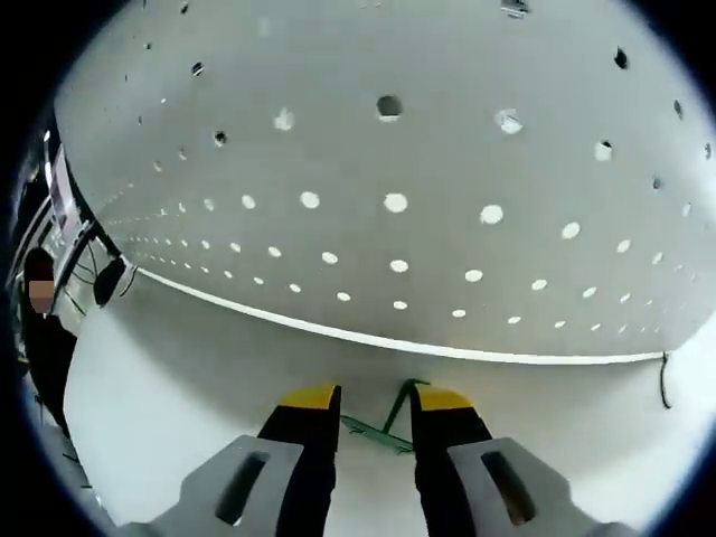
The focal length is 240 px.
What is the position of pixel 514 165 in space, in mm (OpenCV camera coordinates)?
(36, -28, 48)

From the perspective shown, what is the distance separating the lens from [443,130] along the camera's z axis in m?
0.047

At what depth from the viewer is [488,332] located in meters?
0.117

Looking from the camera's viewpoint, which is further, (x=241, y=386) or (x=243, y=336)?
(x=243, y=336)

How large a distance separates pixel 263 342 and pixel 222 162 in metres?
0.131

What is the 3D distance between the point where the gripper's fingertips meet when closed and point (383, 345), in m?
0.024

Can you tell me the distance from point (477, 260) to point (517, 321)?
5.2cm

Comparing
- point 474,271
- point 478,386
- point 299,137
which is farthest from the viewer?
point 478,386

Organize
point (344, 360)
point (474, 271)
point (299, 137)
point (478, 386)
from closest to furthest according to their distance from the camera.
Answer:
point (299, 137)
point (474, 271)
point (478, 386)
point (344, 360)

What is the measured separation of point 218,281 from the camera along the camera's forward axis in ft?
0.514

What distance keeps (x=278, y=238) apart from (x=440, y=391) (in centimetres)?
9.9

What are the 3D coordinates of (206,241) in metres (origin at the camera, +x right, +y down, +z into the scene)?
(-0.099, -0.020, 0.114)

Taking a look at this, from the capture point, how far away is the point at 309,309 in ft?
0.476

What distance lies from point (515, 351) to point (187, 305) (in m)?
0.290

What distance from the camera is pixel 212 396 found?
13.0 centimetres

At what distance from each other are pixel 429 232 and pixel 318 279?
0.061m

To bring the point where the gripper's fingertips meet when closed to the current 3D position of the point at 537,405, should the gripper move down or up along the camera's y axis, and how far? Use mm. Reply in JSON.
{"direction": "down", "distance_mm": 28}

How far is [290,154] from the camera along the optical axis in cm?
6.2

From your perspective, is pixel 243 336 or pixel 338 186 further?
pixel 243 336

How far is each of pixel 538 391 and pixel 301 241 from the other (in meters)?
0.165

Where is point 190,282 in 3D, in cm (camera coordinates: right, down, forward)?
(-18.2, 0.7, 18.6)

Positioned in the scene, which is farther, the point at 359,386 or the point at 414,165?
the point at 359,386

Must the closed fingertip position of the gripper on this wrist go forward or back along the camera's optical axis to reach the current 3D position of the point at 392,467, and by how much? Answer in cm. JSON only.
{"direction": "back", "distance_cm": 2.8}

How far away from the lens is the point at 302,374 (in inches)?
5.55

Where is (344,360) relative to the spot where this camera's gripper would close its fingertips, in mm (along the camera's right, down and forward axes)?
(-30, 0, 17)

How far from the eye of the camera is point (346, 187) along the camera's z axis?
6.8 cm

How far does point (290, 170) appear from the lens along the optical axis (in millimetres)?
67
